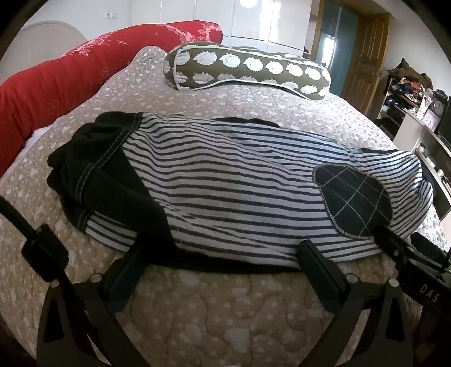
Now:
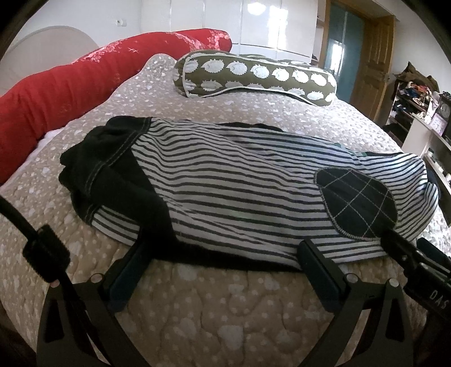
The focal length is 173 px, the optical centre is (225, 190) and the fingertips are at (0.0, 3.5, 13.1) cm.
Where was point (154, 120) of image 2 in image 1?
[145, 115]
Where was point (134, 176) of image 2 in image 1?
[126, 178]
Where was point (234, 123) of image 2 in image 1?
[229, 118]
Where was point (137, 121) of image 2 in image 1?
[127, 117]
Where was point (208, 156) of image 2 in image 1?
[204, 155]
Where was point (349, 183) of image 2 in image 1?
[347, 180]
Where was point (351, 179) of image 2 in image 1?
[348, 177]
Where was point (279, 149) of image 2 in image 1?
[277, 145]
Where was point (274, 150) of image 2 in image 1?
[271, 147]
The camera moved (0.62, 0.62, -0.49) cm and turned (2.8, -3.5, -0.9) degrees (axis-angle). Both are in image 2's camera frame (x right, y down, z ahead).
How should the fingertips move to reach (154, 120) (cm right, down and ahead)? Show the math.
In image 1: (145, 115)
Lens distortion: too large to triangulate
Depth by eye ≈ 16.9 cm
Right of the camera ≈ -7.8 cm
Down from the camera ≈ -7.7 cm
Offset = (right, down, depth) - fingertips = (-7.8, -7.7, 16.9) - (0.0, 3.5, 13.1) = (-7.8, -11.2, 3.8) cm
Between the fingers? no
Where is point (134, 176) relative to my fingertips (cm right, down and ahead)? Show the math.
In image 1: (126, 178)
Lens distortion: too large to triangulate
Depth by eye ≈ 11.9 cm
Right of the camera ≈ -6.9 cm
Down from the camera ≈ -1.0 cm
Offset = (right, down, depth) - fingertips = (-6.9, -1.0, 11.9) - (0.0, 3.5, 13.1) = (-6.9, -4.5, -1.2) cm
Between the fingers? no
